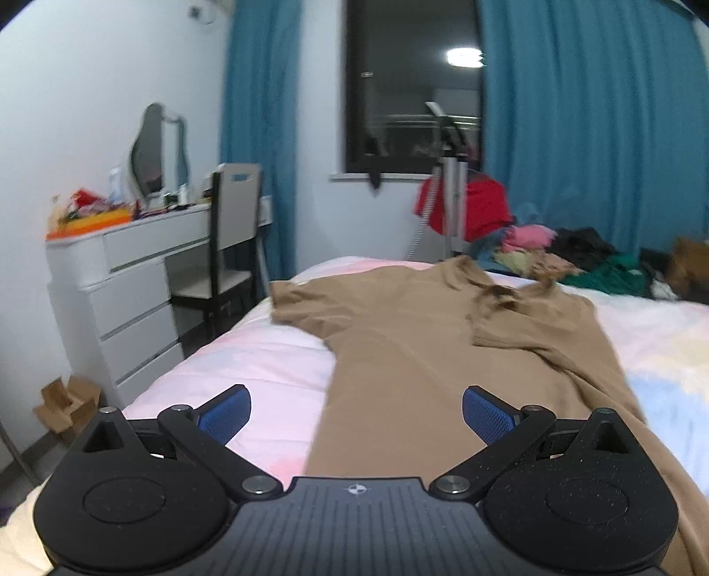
The spot at pixel <144, 182> sits 1.26 m from the camera.
The spot at pixel <334, 110> sits 1.64 m from the camera.
The spot at pixel <282, 198> sits 1.87 m from the camera.
The spot at pixel <230, 70> sits 1.52 m from the camera.
The spot at pixel <347, 154> sits 1.75 m from the camera.
The spot at pixel <441, 86> sits 1.49 m from the camera.
The estimated depth of the spot at pixel <419, 52> from the camera is 1.43 m.
